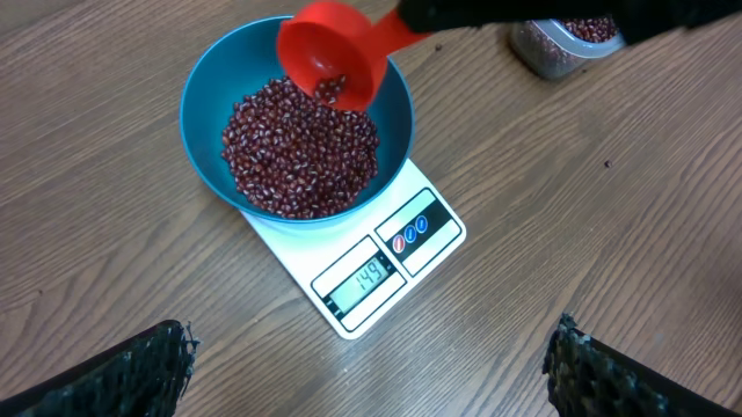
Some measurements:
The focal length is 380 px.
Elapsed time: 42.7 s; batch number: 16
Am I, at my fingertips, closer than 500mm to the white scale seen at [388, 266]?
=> yes
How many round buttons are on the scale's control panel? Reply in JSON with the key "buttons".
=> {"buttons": 3}
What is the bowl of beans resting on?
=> The white digital scale
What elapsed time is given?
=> The elapsed time is 42.7 s.
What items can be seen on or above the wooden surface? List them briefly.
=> Digital scale, bowl, dark red beans, red scoop, clear container, black gripper parts
